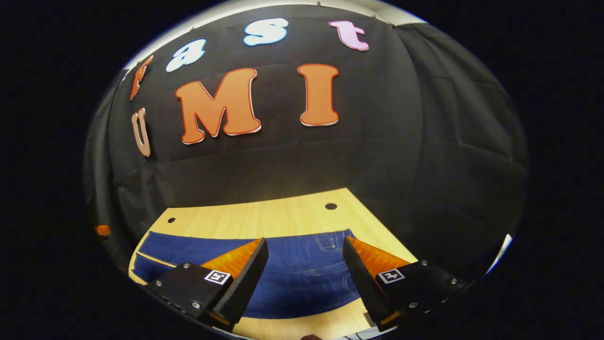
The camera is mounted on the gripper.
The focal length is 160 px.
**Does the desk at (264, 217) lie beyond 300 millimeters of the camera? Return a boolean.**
True

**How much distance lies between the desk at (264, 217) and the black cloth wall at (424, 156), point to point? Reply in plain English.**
About 795 millimeters, straight-line.

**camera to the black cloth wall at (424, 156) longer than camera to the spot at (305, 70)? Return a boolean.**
True

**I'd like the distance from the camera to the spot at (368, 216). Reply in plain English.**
Looks like 506 millimeters.

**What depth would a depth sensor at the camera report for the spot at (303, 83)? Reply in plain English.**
About 474 millimeters from the camera.

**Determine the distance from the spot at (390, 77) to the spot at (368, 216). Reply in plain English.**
Close to 743 millimeters.

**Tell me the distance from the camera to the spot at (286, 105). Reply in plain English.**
It's roughly 506 millimeters from the lens.

